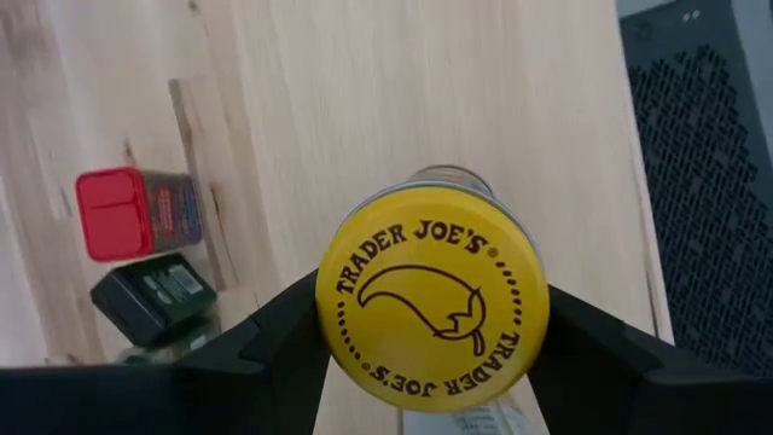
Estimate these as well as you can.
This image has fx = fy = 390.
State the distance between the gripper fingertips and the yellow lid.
3.3cm
